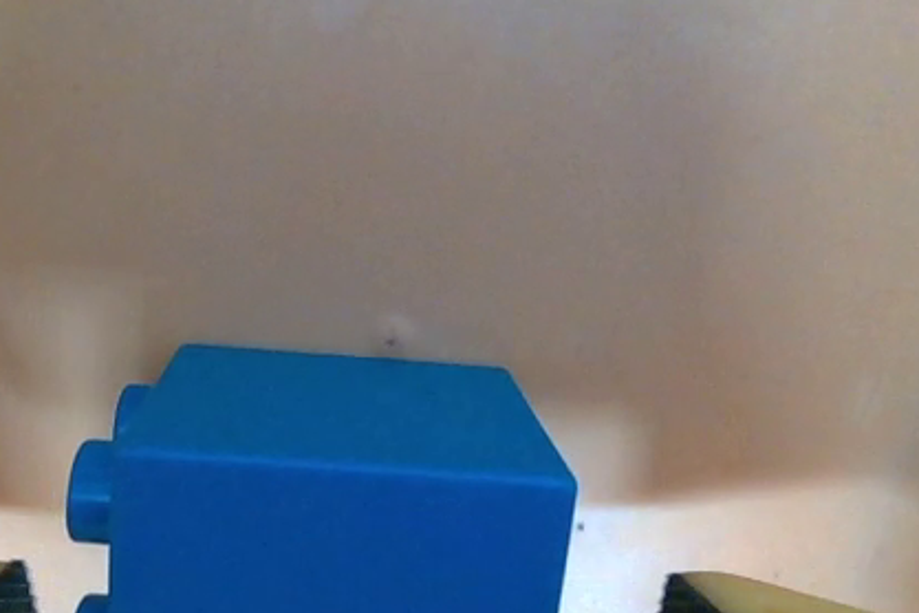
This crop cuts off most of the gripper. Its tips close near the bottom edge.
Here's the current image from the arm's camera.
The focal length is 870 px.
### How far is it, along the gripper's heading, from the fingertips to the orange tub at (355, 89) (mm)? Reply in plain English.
Only counting the approach direction, the orange tub at (355, 89) is forward of the fingertip plane by 26 mm.

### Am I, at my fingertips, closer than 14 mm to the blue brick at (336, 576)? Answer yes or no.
no

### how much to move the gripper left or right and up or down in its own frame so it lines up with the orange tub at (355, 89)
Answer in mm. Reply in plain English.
In gripper coordinates, pointing the fingers straight at the orange tub at (355, 89) calls for a shift of 1 mm to the right and 50 mm up.

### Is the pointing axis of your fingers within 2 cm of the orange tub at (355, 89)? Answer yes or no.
no

